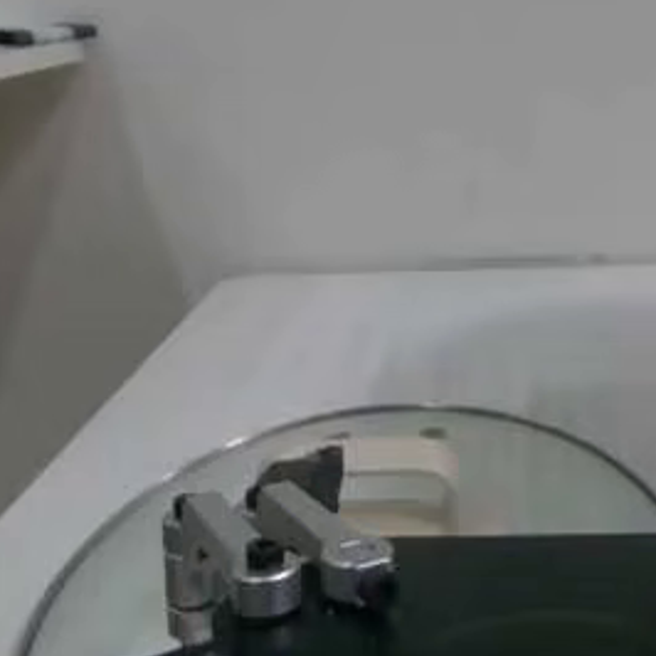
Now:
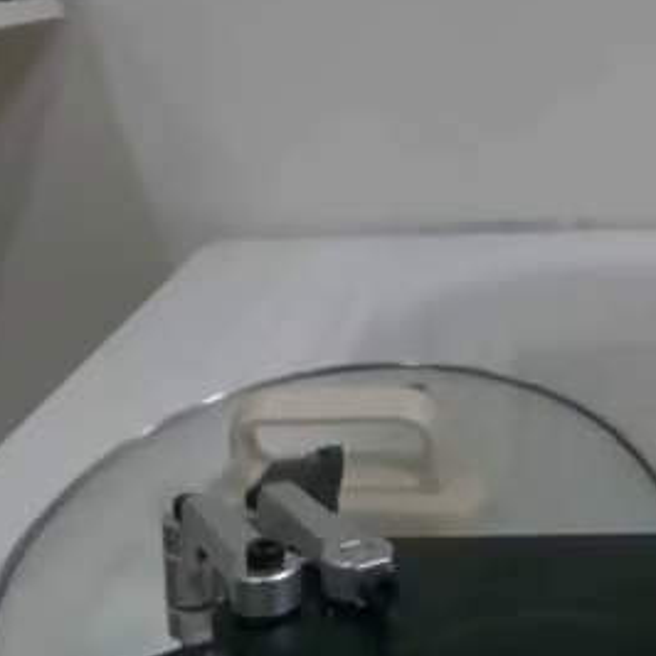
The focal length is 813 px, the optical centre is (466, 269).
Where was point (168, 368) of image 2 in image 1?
[189, 410]
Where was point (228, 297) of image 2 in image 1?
[246, 336]
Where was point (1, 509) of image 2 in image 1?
[27, 557]
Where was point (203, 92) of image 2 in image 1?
[220, 132]
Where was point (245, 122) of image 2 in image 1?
[261, 160]
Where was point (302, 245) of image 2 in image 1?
[318, 281]
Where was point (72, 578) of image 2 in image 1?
[99, 629]
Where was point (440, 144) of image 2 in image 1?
[453, 180]
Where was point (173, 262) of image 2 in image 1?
[191, 298]
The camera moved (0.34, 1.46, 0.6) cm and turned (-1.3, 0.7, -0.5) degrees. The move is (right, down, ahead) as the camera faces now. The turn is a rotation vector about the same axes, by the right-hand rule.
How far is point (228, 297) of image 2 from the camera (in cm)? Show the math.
Match in image 1: (246, 336)
Lens distortion: small
With the camera's turn undone = (246, 336) rotated by (1.3, -0.7, 0.5) degrees = (235, 316)
Parallax in y = 316 − 297 = 19 px
Pixels from centre = 316 − 269 = 47 px
Depth = (focal length × move down − pixels from centre × move ahead) ÷ parallax = (813 × 1.46 − 47 × 0.6) ÷ 19 = (1186.98 − 28.2) ÷ 19 = 1158.78 ÷ 19 = 61.0 cm
